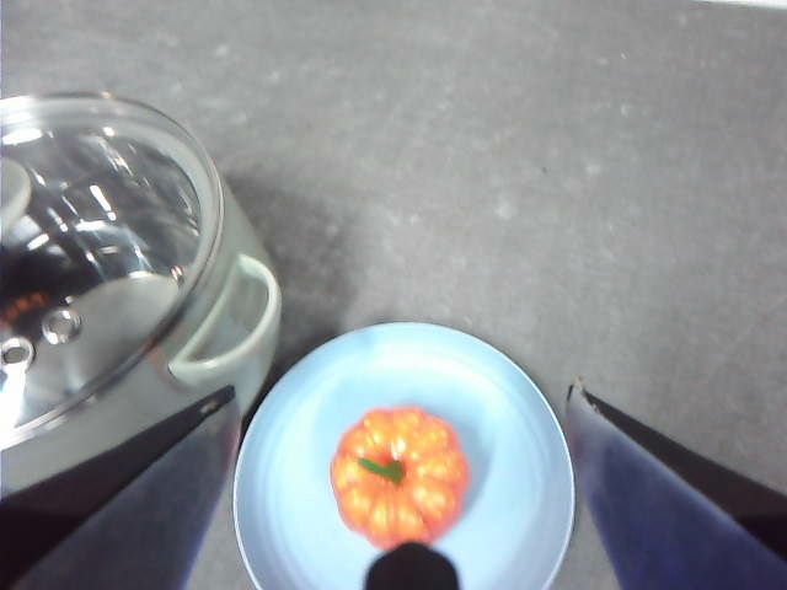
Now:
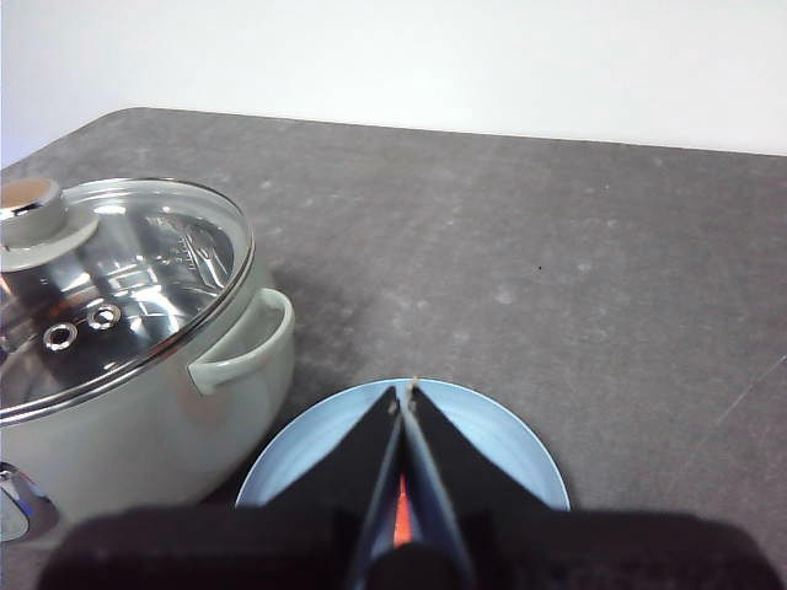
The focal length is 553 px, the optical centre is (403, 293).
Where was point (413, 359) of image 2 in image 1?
[408, 289]
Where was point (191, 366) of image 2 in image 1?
[172, 366]
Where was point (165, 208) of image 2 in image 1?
[107, 132]
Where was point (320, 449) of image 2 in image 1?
[316, 398]
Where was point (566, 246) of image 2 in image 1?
[573, 141]
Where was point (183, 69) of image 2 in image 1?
out of view
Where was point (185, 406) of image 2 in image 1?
[170, 402]
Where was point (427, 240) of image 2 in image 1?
[416, 132]
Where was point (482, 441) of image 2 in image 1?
[482, 387]
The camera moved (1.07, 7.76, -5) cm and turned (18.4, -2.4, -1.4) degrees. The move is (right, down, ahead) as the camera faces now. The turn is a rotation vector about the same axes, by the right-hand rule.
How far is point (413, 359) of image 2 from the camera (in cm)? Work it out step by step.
Match in image 1: (408, 289)
Lens distortion: small
With the camera's turn undone = (408, 289) rotated by (-18.4, 2.4, 1.4) degrees = (430, 473)
Parallax in y = 473 - 359 = 114 px
Pixels from centre = 473 - 293 = 180 px
Depth = (focal length * move down - pixels from centre * move ahead) / parallax = (553 * 7.76 - 180 * (-5)) / 114 = (4291.28 - (-900)) / 114 = 5191.28 / 114 = 45.5 cm
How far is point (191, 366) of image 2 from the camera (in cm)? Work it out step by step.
Match in image 1: (172, 366)
Lens distortion: small
With the camera's turn undone = (172, 366) rotated by (-18.4, 2.4, 1.4) degrees = (173, 552)
Parallax in y = 552 - 366 = 186 px
Pixels from centre = 552 - 293 = 259 px
Depth = (focal length * move down - pixels from centre * move ahead) / parallax = (553 * 7.76 - 259 * (-5)) / 186 = (4291.28 - (-1295)) / 186 = 5586.28 / 186 = 30.0 cm
